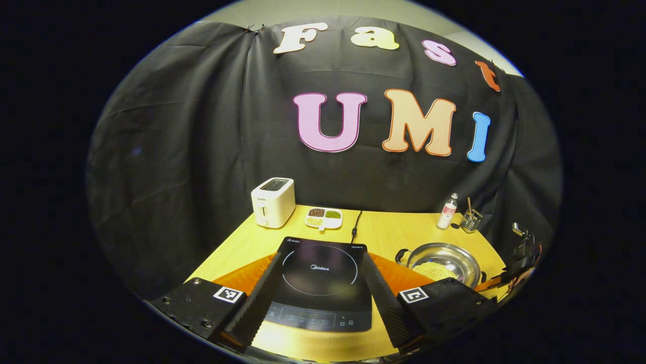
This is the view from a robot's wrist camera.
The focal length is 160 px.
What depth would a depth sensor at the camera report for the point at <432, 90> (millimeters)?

456

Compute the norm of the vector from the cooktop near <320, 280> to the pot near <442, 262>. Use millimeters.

403

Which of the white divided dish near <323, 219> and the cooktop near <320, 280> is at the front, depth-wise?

cooktop

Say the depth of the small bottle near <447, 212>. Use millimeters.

542

